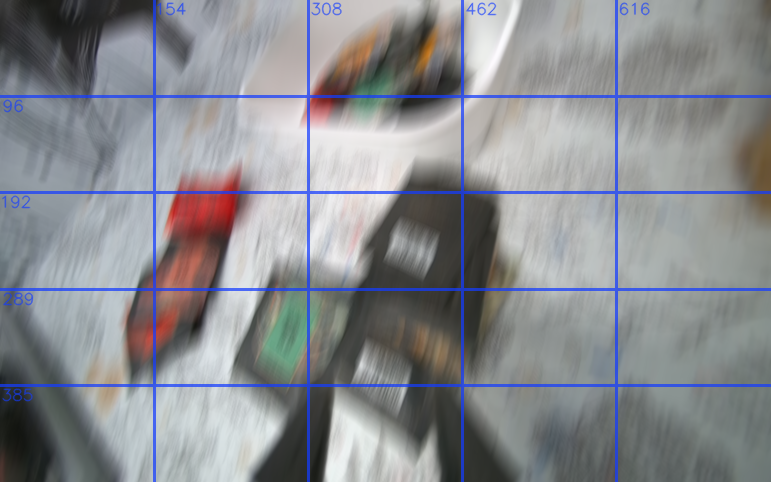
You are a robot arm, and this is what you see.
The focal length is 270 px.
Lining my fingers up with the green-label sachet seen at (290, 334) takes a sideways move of 7.1 cm to the left.
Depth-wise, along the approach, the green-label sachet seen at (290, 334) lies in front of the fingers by 9.3 cm.
